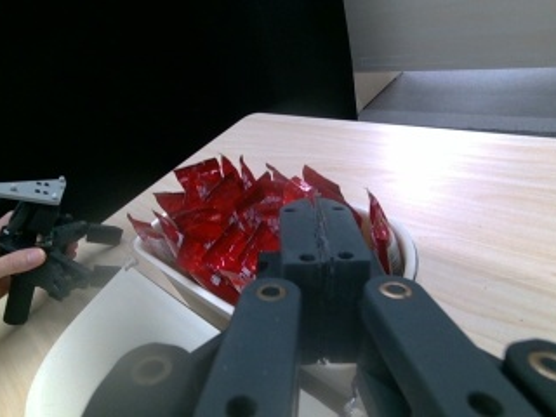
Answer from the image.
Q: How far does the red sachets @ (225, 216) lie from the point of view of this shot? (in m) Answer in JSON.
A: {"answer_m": 0.19}
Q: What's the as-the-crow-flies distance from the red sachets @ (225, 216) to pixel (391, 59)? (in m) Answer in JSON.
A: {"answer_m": 1.66}
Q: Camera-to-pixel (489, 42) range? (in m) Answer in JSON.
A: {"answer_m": 1.34}
